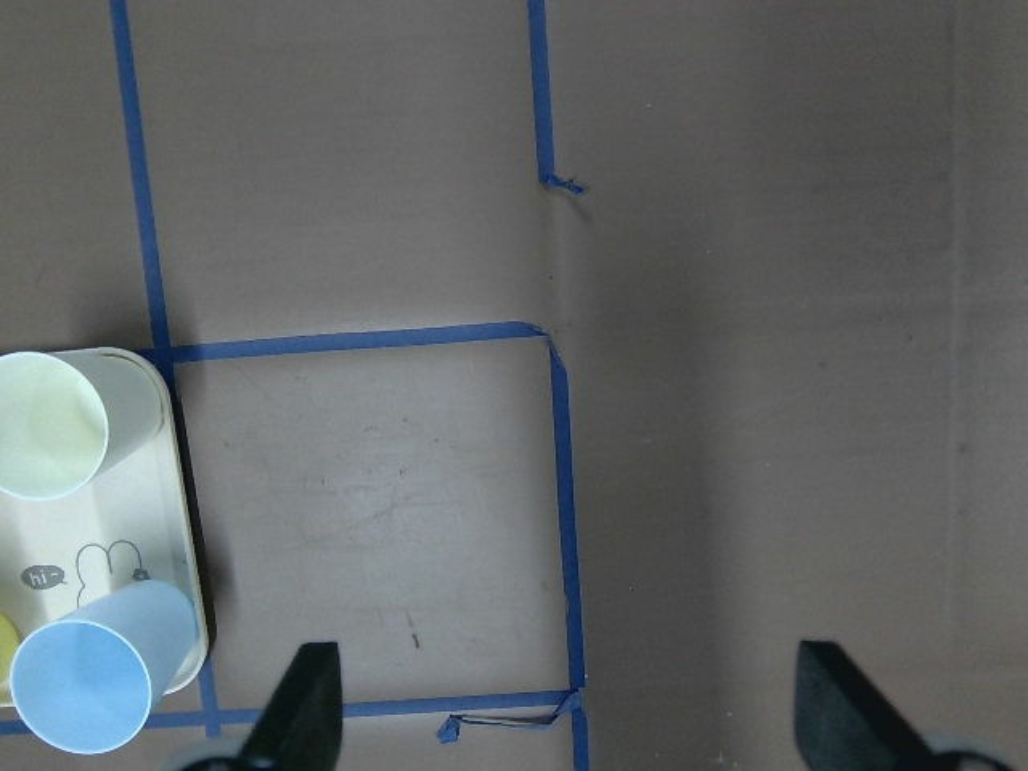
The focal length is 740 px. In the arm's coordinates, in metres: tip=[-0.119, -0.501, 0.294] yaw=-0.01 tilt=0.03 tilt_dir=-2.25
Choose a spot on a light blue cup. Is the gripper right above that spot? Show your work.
Light blue cup: at (90, 673)
Going straight down, the gripper lands at: (546, 420)
Gap right in the image ≈ -0.274 m
Gap up in the image ≈ -0.144 m
Image right, in the arm's axes = (cos(yaw), sin(yaw)) = (cos(-0.01), sin(-0.01)) = (1.000, -0.010)
Image up, in the arm's axes = (-sin(yaw), cos(yaw)) = (0.010, 1.000)
Move = gap right × image right + gap up × image up = -0.274 × (1.000, -0.010) + (-0.144) × (0.010, 1.000) = (-0.275, -0.141) m
New position = tip + move = (-0.119, -0.501) + (-0.275, -0.141) = (-0.394, -0.642) m
Length of the move = √((-0.275)² + (-0.141)²) = 0.309 m
Lined up (within 0.02 m)? 0.309 ≥ 0.02, so no
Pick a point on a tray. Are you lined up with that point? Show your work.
Tray: at (76, 546)
Going straight down, the gripper lands at: (546, 420)
Gap right in the image ≈ -0.300 m
Gap up in the image ≈ -0.078 m
Image right, in the arm's axes = (cos(yaw), sin(yaw)) = (cos(-0.01), sin(-0.01)) = (1.000, -0.010)
Image up, in the arm's axes = (-sin(yaw), cos(yaw)) = (0.010, 1.000)
Move = gap right × image right + gap up × image up = -0.300 × (1.000, -0.010) + (-0.078) × (0.010, 1.000) = (-0.301, -0.075) m
New position = tip + move = (-0.119, -0.501) + (-0.301, -0.075) = (-0.420, -0.576) m
Length of the move = √((-0.301)² + (-0.075)²) = 0.310 m
Lined up (within 0.02 m)? 0.310 ≥ 0.02, so no
